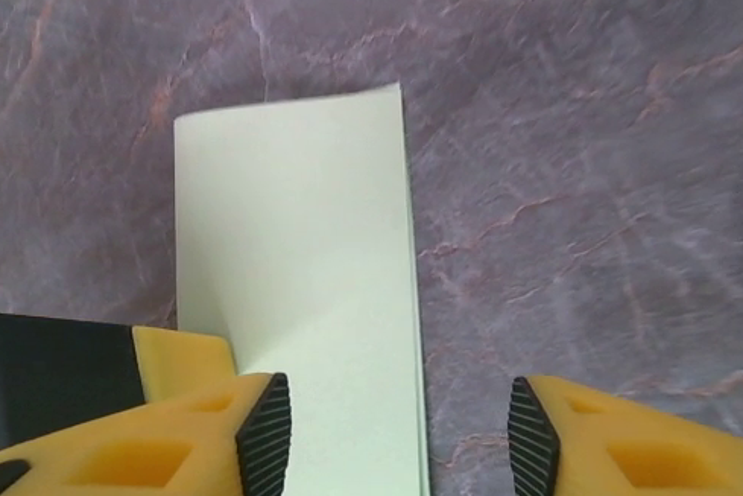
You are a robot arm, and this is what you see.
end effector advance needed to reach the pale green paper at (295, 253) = 10.1cm.
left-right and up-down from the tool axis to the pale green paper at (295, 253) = Left: 3.5cm, down: 3.9cm.
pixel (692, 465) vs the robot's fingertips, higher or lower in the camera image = Lower.
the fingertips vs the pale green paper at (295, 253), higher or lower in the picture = Lower.
